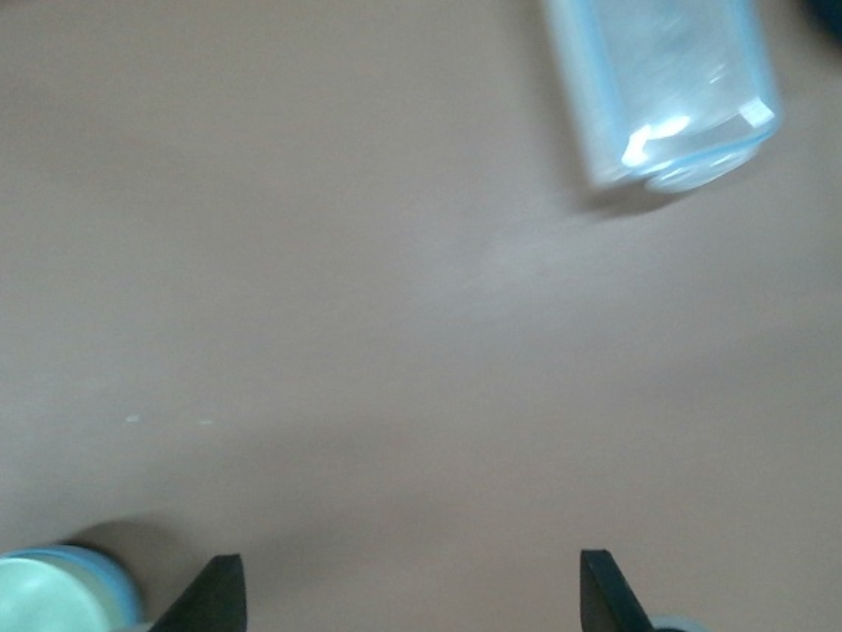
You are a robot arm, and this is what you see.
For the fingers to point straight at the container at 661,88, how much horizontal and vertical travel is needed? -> right: 177 mm and up: 233 mm
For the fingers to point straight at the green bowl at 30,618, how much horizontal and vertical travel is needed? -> left: 290 mm and down: 156 mm
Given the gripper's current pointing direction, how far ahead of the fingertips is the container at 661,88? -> 302 mm
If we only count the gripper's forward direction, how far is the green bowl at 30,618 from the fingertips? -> 228 mm
